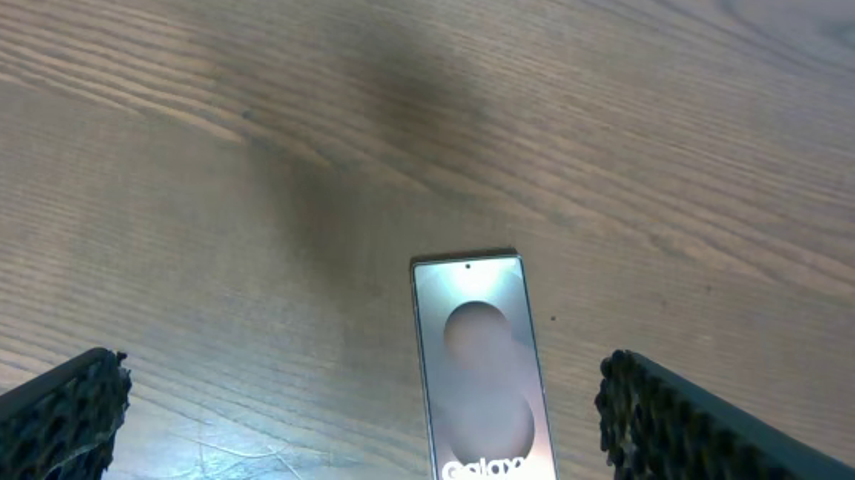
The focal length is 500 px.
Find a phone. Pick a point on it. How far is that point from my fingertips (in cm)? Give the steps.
Where the fingertips would meet: at (362, 380), depth ~ 9.5 cm
Phone: at (478, 350), depth ~ 32.1 cm
Forward = object depth - fingertip depth = 32.1 - 9.5 = 22.6 cm
Right of the fingertips ~ 7.2 cm
Down from the fingertips ~ 6.0 cm
Distance = sqrt(forward**2 + right**2 + down**2) = sqrt(22.6**2 + 7.2**2 + 6.0**2) = 24.5 cm
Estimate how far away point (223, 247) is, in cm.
33.0
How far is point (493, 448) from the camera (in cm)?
30.8
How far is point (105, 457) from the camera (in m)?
0.09
